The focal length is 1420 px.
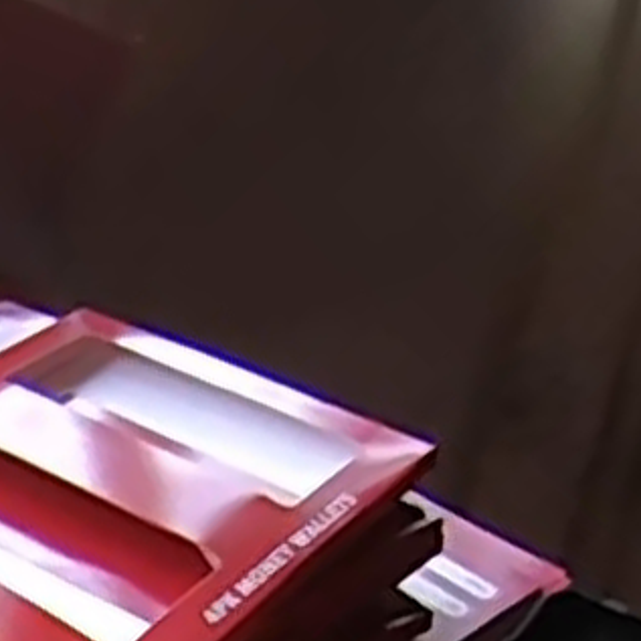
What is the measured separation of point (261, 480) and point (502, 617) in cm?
12.6

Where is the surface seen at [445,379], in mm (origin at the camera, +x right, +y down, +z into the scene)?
(140, 66, 1612)

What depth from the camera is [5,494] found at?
1.738 feet

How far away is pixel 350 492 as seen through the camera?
54.1 cm

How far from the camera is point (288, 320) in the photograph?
1.586 metres

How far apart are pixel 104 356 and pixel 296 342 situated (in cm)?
99.3

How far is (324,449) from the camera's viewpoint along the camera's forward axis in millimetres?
565

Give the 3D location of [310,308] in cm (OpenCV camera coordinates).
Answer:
(-1.2, -1.3, 156.2)

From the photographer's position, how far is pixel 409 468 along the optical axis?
0.557 metres

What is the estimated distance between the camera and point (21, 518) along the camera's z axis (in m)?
0.527

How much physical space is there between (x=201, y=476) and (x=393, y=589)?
92mm

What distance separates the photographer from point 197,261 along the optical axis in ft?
5.148

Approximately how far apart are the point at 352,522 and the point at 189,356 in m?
0.119

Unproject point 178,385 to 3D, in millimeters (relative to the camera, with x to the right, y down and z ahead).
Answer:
(-60, 28, 602)

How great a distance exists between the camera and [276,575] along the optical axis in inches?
19.19

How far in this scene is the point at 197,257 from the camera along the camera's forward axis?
1.556 meters
